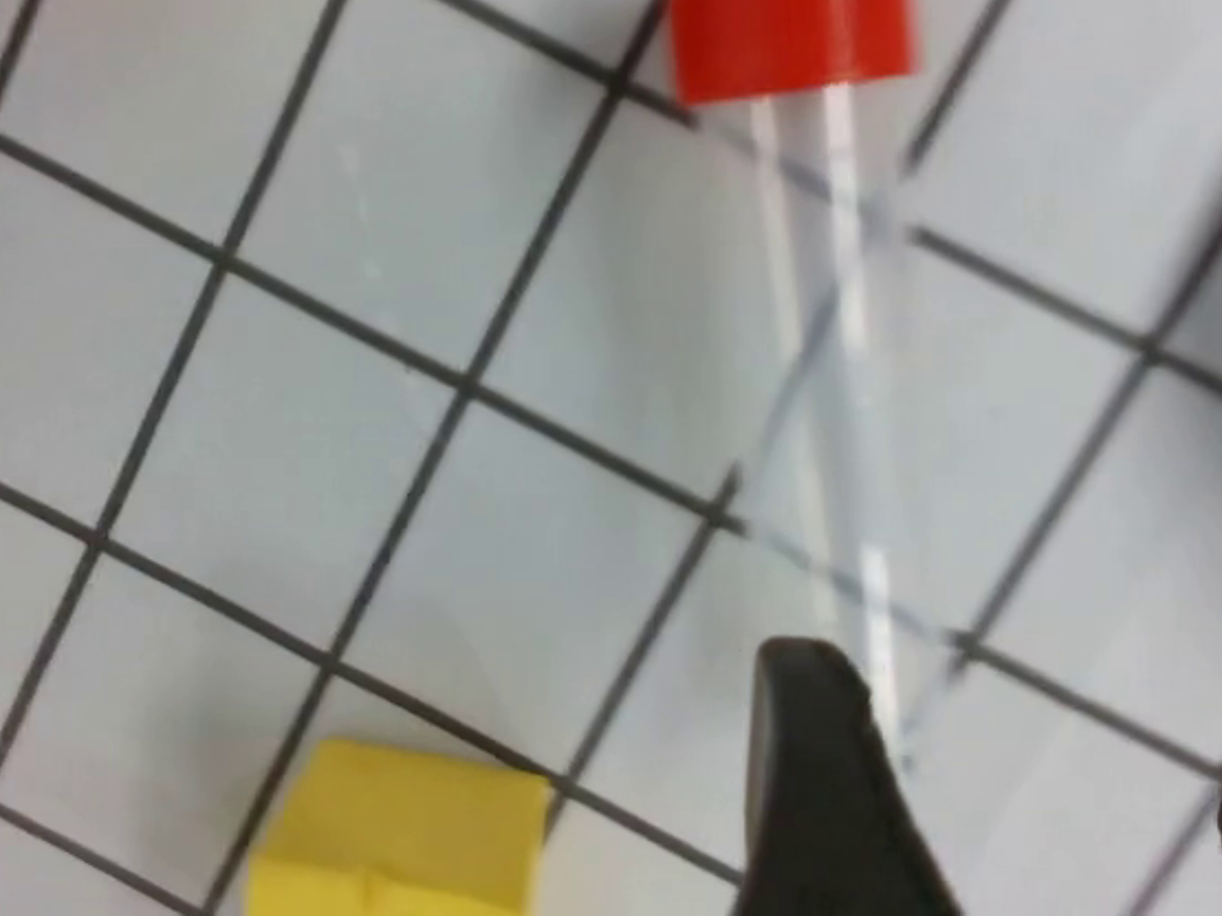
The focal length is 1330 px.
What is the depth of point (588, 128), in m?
0.188
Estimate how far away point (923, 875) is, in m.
0.077
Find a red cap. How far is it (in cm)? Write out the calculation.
Location: (795, 14)
Edges: (669, 34), (911, 1)
Apparent size = sqrt((911 - 669)^2 + (34 - 1)^2) = 244 px
Physical size ≈ 3.1 cm
Distance from the camera = focal length * physical size / apparent size = 1330 * 3.1 / 244 = 16.9 cm
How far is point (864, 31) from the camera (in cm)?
16.5
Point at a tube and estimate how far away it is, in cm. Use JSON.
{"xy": [828, 366], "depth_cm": 18.7}
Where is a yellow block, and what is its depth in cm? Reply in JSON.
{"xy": [395, 829], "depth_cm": 18.6}
